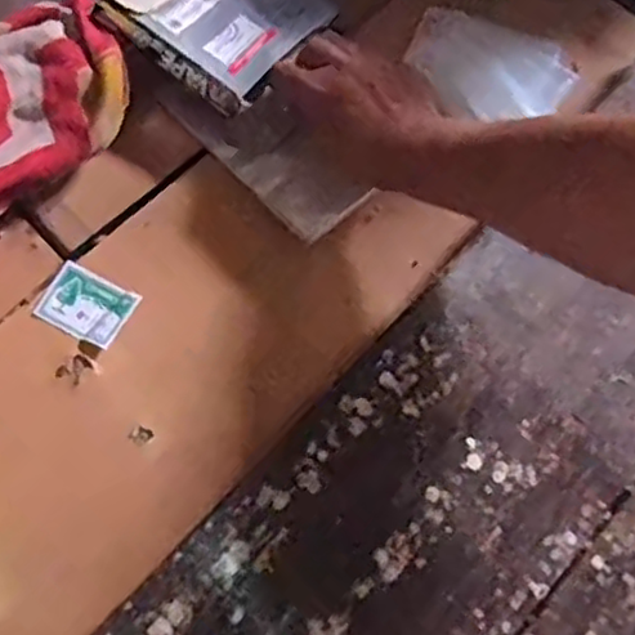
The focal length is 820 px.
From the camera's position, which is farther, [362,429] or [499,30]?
[499,30]

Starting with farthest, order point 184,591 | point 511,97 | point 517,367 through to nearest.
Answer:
point 511,97 > point 517,367 > point 184,591

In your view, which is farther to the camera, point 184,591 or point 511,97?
point 511,97

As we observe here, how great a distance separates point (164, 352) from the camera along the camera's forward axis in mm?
560

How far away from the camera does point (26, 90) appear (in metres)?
0.56

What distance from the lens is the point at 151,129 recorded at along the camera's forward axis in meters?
0.61

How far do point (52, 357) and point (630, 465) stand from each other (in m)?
0.38

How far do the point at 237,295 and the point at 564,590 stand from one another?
0.27m

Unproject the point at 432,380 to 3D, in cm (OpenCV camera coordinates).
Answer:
(7.2, 3.9, 53.8)

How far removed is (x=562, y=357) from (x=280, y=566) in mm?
221

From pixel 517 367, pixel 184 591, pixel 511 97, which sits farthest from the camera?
pixel 511 97

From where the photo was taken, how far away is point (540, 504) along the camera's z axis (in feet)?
1.70

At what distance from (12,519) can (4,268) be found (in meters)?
0.17

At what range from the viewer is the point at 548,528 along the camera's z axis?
514 millimetres

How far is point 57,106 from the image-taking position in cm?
57.6

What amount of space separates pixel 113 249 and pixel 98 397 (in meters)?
0.11

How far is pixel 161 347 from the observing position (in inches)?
22.08

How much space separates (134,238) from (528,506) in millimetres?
317

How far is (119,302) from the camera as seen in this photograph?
56.7 cm

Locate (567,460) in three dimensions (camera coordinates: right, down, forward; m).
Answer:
(0.152, 0.085, 0.528)

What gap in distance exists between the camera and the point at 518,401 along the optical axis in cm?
53.8

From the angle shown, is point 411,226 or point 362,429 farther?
point 411,226

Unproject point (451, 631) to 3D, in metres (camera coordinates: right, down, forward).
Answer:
(0.074, 0.175, 0.493)
